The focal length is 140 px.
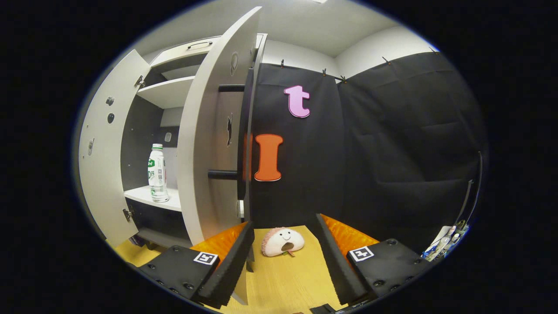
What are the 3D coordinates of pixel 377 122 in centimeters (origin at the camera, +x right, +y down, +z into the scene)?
(71.7, -31.2, 79.9)

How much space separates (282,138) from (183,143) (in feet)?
2.81

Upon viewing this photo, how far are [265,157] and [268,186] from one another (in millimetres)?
218

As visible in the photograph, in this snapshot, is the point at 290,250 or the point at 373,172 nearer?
the point at 290,250

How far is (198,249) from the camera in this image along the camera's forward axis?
71 mm

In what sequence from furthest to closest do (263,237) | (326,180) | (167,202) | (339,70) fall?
1. (339,70)
2. (326,180)
3. (263,237)
4. (167,202)

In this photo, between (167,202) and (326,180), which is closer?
(167,202)

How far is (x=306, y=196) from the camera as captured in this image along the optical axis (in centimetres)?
94.5

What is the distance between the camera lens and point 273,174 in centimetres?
88.9

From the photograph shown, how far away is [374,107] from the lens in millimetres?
807

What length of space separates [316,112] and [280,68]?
574mm

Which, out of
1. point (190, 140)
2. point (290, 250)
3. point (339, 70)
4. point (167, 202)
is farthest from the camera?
point (339, 70)

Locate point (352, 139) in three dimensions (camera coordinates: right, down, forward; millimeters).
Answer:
(584, -192, 996)

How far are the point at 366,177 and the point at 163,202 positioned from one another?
1154mm

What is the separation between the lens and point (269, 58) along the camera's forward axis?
107.3 centimetres

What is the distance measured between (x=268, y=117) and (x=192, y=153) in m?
0.89

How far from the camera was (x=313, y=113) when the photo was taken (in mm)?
995

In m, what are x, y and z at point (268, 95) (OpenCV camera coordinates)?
(-0.082, -0.541, 0.924)

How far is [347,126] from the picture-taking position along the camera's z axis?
1.04m

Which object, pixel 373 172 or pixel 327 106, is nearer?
pixel 373 172

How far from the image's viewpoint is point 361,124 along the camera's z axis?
926 millimetres

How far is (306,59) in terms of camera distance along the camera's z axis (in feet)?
4.25

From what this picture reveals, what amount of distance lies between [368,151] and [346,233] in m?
0.99
